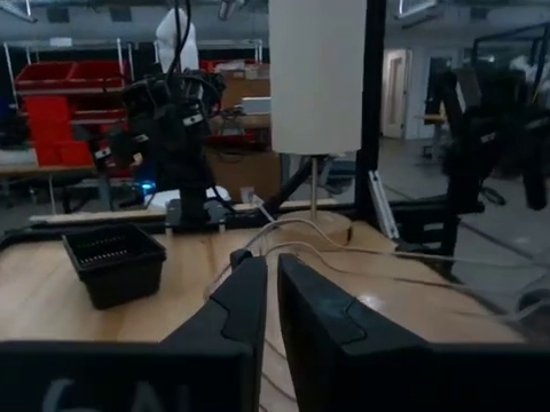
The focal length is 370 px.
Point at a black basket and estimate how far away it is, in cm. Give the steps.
Location: (124, 270)
Opposite edges: (78, 274), (163, 247)
Apparent size = √((163 − 78)² + (274 − 247)²) = 89 px
True size ≈ 11.4 cm
Distance = focal length × true size ÷ apparent size = 370 × 11.4 ÷ 89 = 47.4 cm
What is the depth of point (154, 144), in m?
0.55
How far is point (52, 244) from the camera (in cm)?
70.9
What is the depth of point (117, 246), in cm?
61.5
